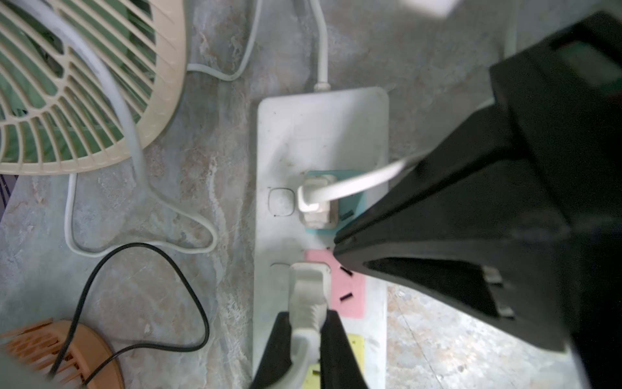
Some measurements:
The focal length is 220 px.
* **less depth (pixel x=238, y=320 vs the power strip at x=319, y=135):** power strip at x=319, y=135
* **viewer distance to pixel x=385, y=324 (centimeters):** 11.8
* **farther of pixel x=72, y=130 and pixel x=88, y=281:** pixel x=88, y=281
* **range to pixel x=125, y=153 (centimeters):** 15.8
